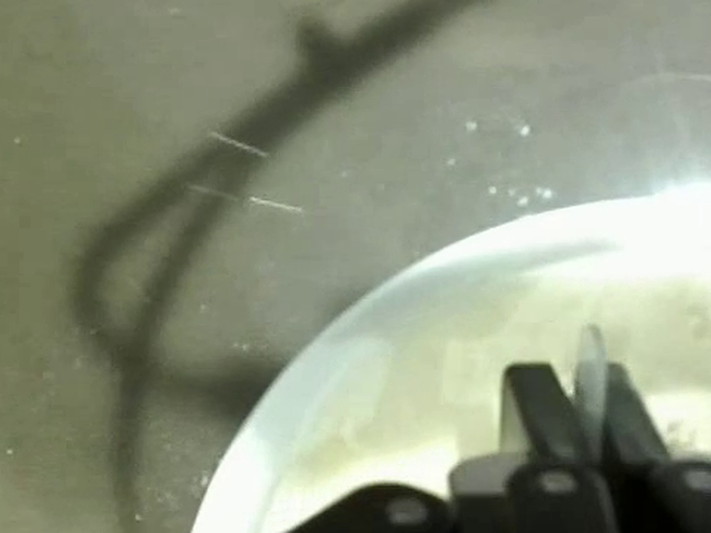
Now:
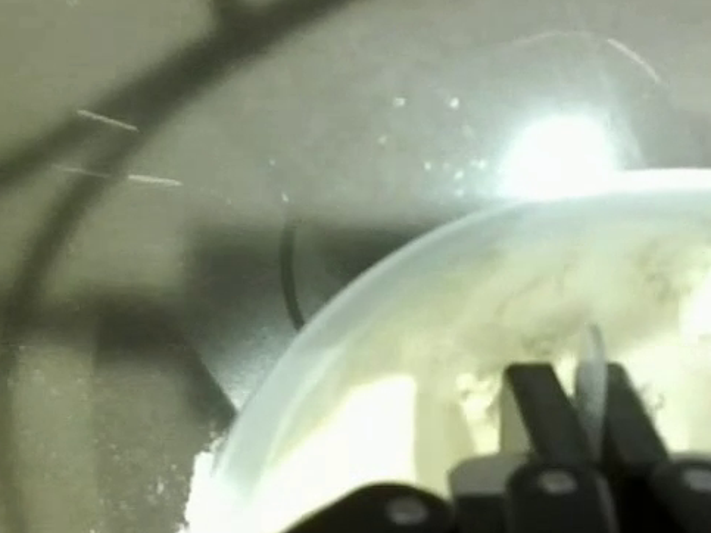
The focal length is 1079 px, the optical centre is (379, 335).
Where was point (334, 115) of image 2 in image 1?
[409, 135]
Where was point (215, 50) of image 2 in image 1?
[302, 64]
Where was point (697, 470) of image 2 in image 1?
on the gripper
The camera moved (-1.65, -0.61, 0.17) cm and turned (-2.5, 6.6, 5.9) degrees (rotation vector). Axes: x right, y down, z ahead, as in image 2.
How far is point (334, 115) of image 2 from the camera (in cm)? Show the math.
Same point in image 1: (409, 135)
Lens distortion: small
Corrected for the turn = (409, 135) rotated by (2.5, -6.6, -5.9) degrees = (261, 89)
Shift in x = 261 - 334 = -73 px
Pixels from centre = 261 - 379 = -118 px
Depth = (focal length × move right - pixels from centre × move ahead) / shift = (1079 × (-1.65) - (-118) × 0.17) / (-73) = (-1780.35 - (-20.06)) / (-73) = -1760.29 / (-73) = 24.1 cm
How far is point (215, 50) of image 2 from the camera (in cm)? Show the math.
Same point in image 1: (302, 64)
Lens distortion: small
Corrected for the turn = (302, 64) rotated by (2.5, -6.6, -5.9) degrees = (143, 25)
Shift in x = 143 - 215 = -72 px
Pixels from centre = 143 - 379 = -236 px
Depth = (focal length × move right - pixels from centre × move ahead) / shift = (1079 × (-1.65) - (-236) × 0.17) / (-72) = (-1780.35 - (-40.12)) / (-72) = -1740.23 / (-72) = 24.2 cm
